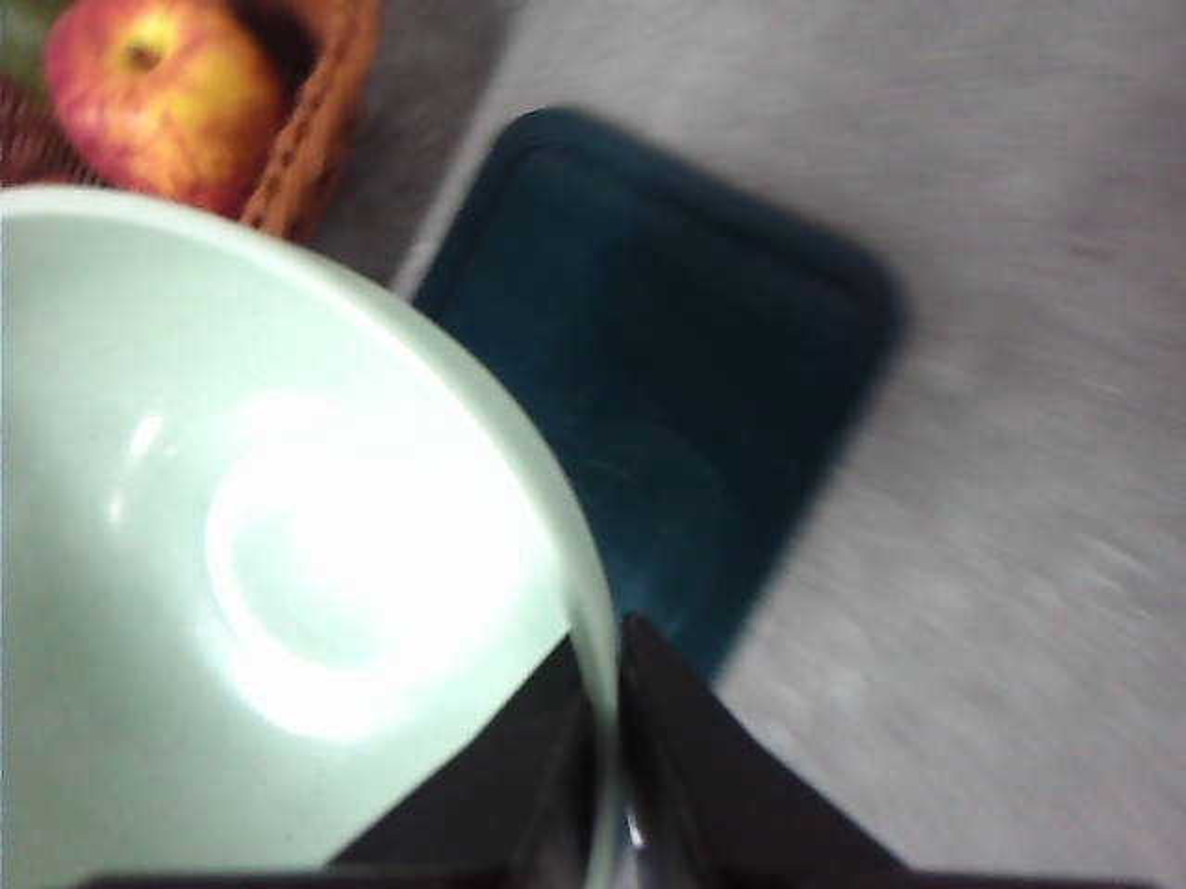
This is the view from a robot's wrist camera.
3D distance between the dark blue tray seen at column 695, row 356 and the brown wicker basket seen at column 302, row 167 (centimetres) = 14
